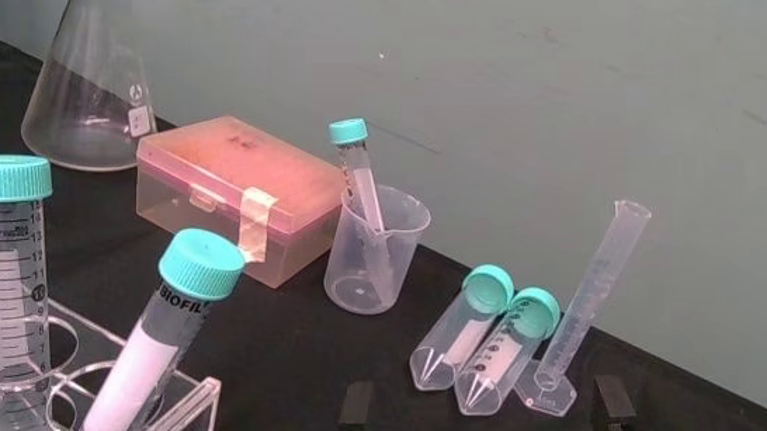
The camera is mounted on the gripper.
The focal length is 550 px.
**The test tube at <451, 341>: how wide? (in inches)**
1.2 in

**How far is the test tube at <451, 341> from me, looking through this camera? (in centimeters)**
35.3 cm

